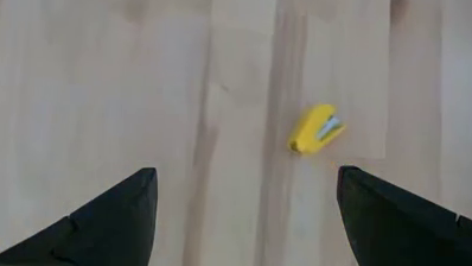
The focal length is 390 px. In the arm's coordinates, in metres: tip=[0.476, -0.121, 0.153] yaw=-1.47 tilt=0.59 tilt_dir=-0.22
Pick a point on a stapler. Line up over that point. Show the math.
Stapler: at (317, 128)
Spot straight below the gripper: (181, 189)
Offset right in the picture ≈ 0.089 m
Offset up in the picture ≈ 0.039 m
Picture right, in the arm's axes = (cos(yaw), sin(yaw)) = (cos(-1.47), sin(-1.47)) = (0.101, -0.995)
Picture up, in the arm's axes = (-sin(yaw), cos(yaw)) = (0.995, 0.101)
Move = offset right * picture right + offset up * picture up = 0.089 * (0.101, -0.995) + 0.039 * (0.995, 0.101) = (0.048, -0.085) m
Goal = tip + move = (0.476, -0.121) + (0.048, -0.085) = (0.524, -0.206) m
Distance to move = sqrt(0.048^2 + (-0.085)^2) = 0.098 m
Lined up before the move (within 0.02 m)? 0.098 >= 0.02, so no
